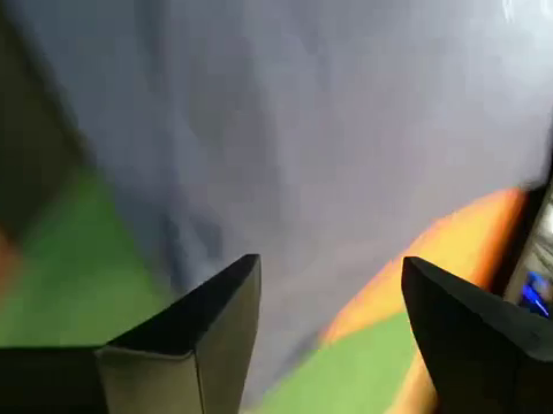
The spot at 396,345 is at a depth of 23 cm.
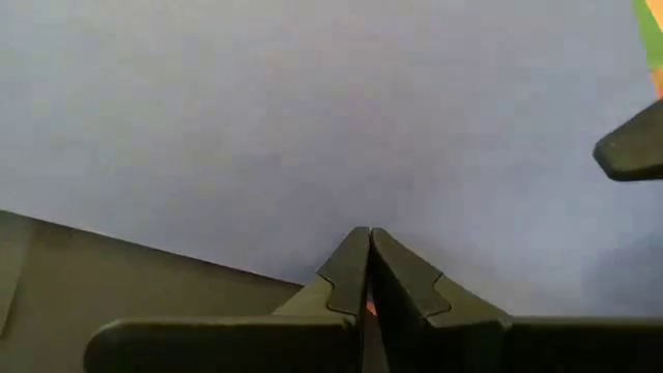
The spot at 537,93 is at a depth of 12 cm.
